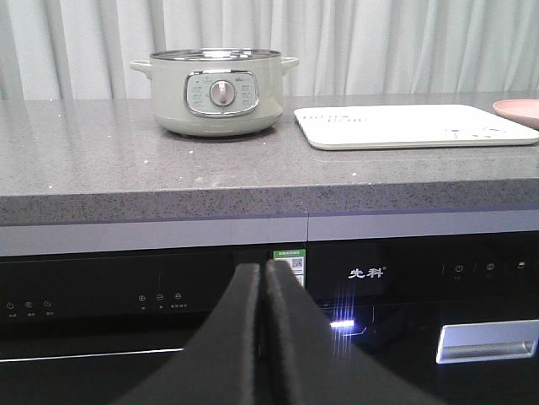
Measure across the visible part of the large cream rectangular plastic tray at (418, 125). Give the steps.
Actual span ~ 37.8 cm
Endpoints: (301, 129), (517, 123)
Span in pixels = sqrt((517 - 301)**2 + (129 - 123)**2) = 216 px
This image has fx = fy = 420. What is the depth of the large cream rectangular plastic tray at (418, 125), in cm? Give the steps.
Depth = focal length * actual span / span in pixels = 420 * 37.8 / 216 = 73.5 cm
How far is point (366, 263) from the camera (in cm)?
59.2
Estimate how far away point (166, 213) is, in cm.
53.0
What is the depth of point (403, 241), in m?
0.582
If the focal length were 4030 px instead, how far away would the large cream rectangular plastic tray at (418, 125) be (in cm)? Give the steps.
Depth = focal length * actual span / span in pixels = 4030 * 37.8 / 216 = 705.2 cm
